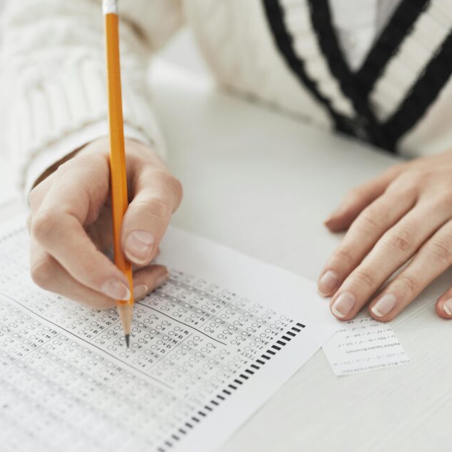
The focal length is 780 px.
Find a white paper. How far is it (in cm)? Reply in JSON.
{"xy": [364, 347], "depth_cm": 38.5}
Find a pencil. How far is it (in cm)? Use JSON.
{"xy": [116, 151], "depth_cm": 40.8}
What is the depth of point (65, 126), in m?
0.477
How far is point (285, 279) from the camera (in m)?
0.431
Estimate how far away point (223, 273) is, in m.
0.435
